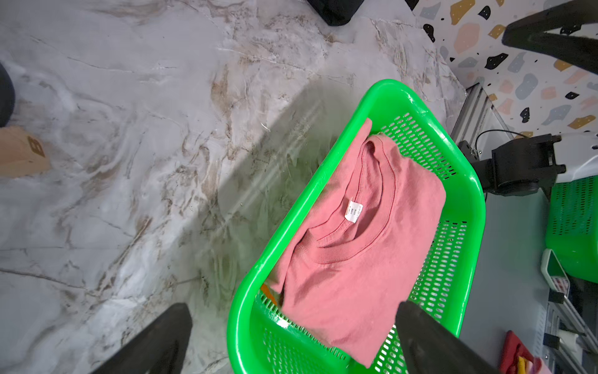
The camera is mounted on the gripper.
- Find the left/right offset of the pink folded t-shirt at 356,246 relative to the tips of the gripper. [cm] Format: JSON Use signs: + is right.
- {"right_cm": 7.6}
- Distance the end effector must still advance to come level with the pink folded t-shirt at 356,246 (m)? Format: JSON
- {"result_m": 0.144}
